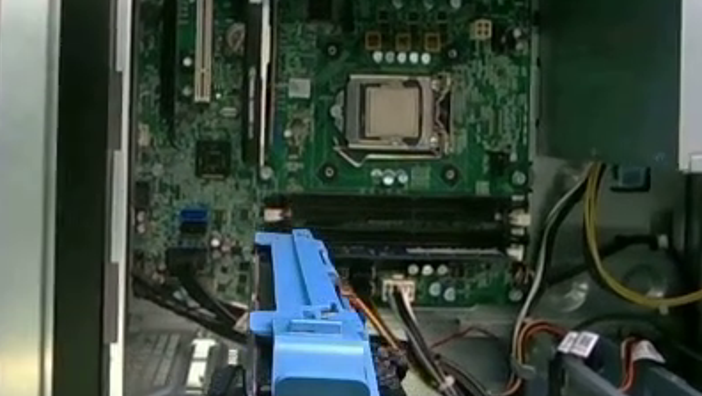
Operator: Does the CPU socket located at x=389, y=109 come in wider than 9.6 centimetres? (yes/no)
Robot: No
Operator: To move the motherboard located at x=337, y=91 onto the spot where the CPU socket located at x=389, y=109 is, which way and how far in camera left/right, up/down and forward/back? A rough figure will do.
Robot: 3 centimetres to the right, 1 centimetre down, 0 centimetres back
